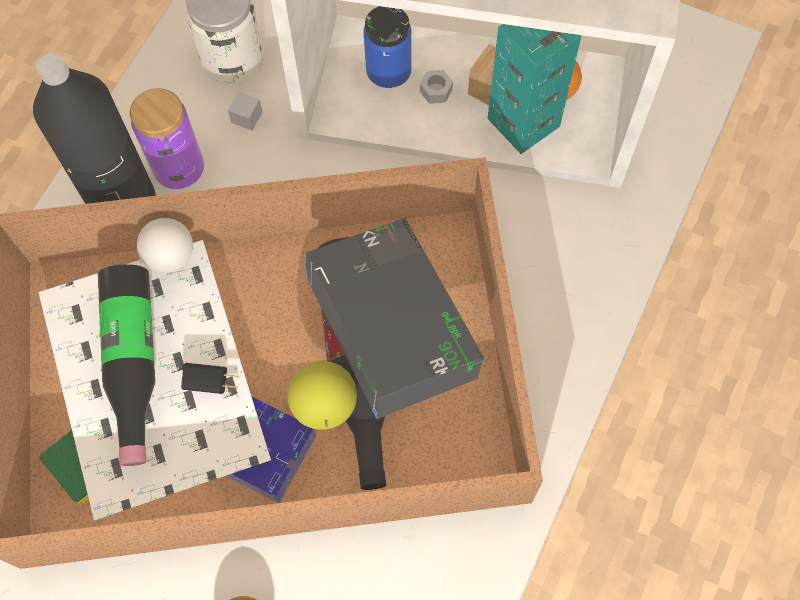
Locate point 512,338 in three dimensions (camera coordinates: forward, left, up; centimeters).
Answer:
(125.0, -12.7, -4.4)

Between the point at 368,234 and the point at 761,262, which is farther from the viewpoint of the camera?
the point at 761,262

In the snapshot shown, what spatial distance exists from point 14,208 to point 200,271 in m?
0.960

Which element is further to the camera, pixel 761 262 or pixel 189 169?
pixel 761 262

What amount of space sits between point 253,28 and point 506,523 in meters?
0.710

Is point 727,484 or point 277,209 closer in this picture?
point 277,209

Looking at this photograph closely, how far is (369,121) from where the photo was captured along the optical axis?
147.8cm

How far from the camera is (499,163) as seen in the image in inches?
57.25

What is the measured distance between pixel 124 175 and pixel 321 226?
0.256m

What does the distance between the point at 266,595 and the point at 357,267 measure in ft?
1.280

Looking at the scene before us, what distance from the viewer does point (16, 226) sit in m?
1.326

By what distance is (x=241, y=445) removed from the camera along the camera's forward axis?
1.282m

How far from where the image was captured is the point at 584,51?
1.516 metres

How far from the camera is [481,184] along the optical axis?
1.324m

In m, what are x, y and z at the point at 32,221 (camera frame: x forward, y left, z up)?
(1.319, 0.440, 0.094)

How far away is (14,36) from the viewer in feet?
7.598

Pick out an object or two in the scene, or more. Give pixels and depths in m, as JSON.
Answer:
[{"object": "box", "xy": [392, 317], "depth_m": 1.235}, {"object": "jar", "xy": [388, 46], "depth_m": 1.406}]

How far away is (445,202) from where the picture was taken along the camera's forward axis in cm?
141.0
